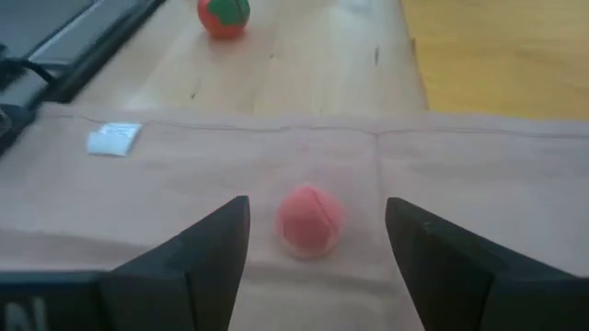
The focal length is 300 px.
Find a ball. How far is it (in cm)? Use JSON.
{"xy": [311, 212], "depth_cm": 12.9}
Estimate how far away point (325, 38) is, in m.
0.267
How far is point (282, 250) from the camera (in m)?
0.143
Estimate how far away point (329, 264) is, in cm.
13.8
